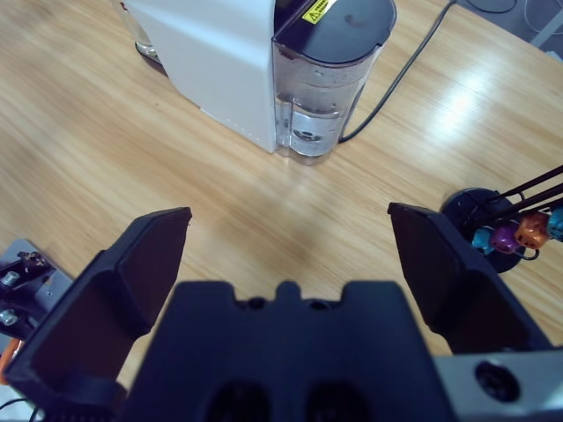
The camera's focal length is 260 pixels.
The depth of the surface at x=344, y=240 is 0.326 m.
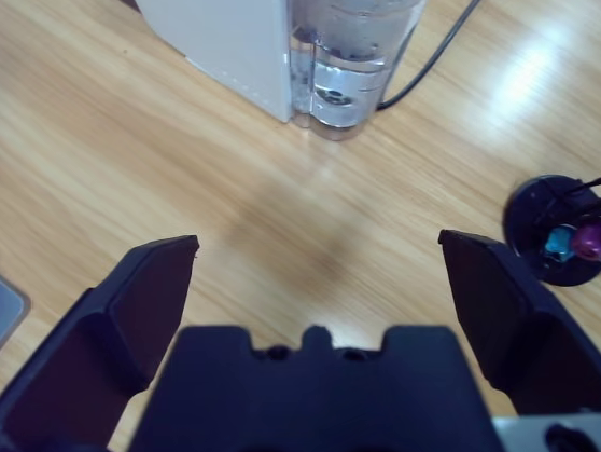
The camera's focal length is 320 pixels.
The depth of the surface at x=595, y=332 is 0.281 m.
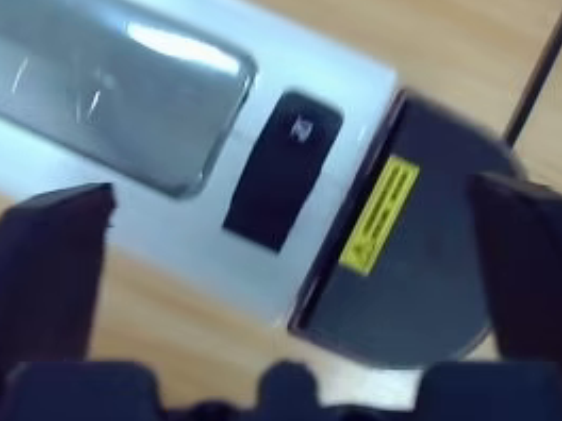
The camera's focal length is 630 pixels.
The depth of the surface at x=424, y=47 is 0.410 m.
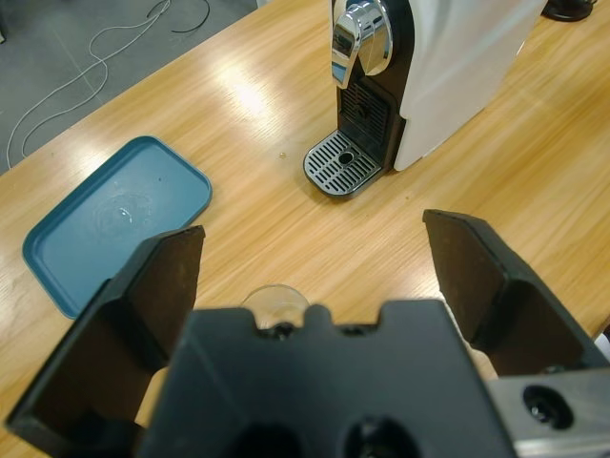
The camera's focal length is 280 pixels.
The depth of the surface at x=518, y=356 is 0.074 m.
